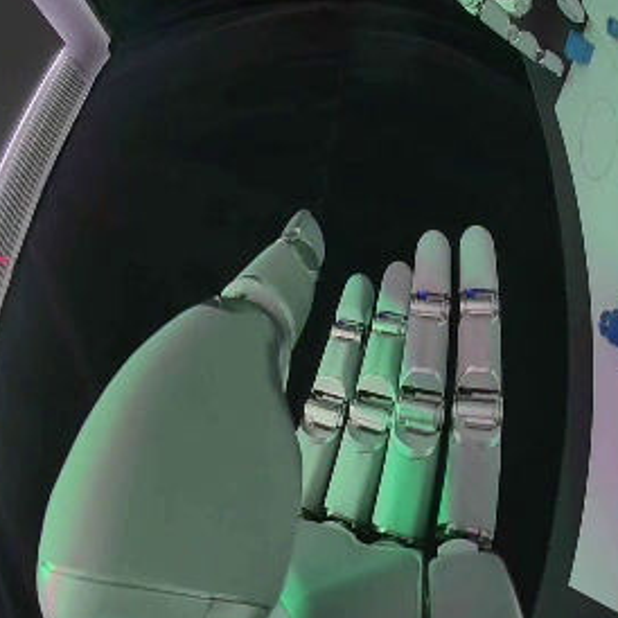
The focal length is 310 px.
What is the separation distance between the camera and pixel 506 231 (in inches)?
17.92

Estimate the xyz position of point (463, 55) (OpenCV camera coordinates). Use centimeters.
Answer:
(37.0, -46.6, 58.6)

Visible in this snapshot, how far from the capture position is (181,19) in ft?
3.140

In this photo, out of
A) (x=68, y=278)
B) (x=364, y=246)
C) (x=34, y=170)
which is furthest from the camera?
(x=34, y=170)

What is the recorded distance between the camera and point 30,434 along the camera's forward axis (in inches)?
22.08

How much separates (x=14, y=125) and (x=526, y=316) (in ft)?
5.345

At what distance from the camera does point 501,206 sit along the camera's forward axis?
469 mm

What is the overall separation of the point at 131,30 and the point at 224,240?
1.228 meters

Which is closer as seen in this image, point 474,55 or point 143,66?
point 474,55

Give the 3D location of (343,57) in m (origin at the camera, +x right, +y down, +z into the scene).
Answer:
(0.097, -0.475, 0.646)

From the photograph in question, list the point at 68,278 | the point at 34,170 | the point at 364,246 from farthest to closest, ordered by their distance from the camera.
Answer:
the point at 34,170, the point at 68,278, the point at 364,246

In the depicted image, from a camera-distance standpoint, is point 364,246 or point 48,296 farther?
point 48,296

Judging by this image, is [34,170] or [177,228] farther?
[34,170]

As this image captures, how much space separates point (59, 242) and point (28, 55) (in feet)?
2.687

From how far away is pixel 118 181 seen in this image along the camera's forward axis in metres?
0.728

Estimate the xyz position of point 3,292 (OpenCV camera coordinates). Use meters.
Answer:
(-1.102, -0.077, 0.757)

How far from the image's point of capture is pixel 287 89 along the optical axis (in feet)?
2.141

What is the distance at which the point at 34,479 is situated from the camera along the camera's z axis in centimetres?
51.8

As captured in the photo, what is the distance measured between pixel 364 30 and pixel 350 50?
0.082m

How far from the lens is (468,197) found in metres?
0.485

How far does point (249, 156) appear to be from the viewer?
0.617 metres

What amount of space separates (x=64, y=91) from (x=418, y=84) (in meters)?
1.391

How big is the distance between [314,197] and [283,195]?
2.42 inches
